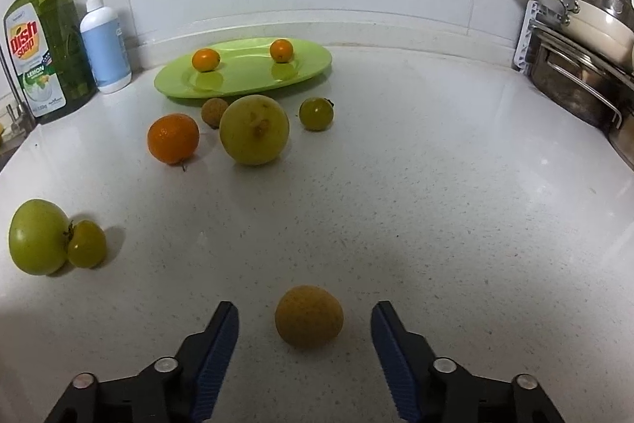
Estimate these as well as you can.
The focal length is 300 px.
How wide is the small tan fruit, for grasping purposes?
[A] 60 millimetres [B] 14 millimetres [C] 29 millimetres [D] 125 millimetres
[C] 29 millimetres
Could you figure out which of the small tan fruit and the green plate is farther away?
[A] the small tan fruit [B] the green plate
[B] the green plate
